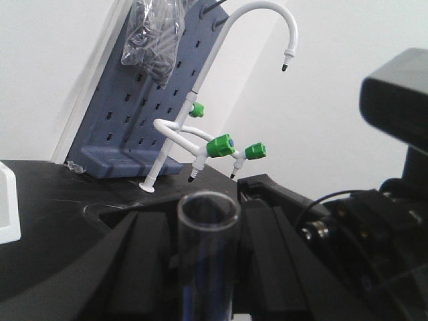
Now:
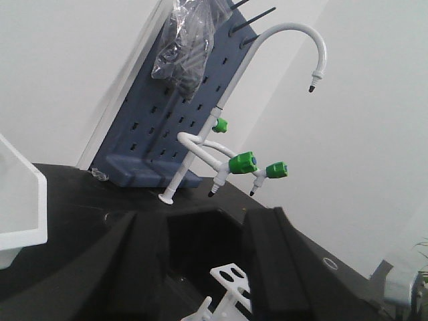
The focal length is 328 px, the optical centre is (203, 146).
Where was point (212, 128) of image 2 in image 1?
[189, 113]
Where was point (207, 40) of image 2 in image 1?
[177, 23]
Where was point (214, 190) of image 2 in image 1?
[193, 175]
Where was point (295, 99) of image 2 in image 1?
[271, 80]
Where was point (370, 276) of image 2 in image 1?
hidden
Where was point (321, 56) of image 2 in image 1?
[292, 34]
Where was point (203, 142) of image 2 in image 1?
[181, 128]
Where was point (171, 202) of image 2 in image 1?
[152, 190]
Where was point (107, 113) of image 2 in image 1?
[78, 103]
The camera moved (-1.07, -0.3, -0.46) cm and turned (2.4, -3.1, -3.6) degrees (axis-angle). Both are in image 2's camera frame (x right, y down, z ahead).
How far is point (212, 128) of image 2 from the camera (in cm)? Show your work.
In image 1: (189, 113)
Lens distortion: small
Corrected for the turn = (189, 113) rotated by (-2.4, 3.1, 3.6) degrees = (208, 127)
Disparity in x = 208 - 212 = -4 px, too small to triangulate
Estimated depth ~ 85.5 cm
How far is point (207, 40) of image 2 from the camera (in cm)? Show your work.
In image 1: (177, 23)
Lens distortion: small
Corrected for the turn = (177, 23) rotated by (-2.4, 3.1, 3.6) degrees = (202, 38)
Disparity in x = 202 - 207 = -5 px, too small to triangulate
Estimated depth ~ 79.1 cm
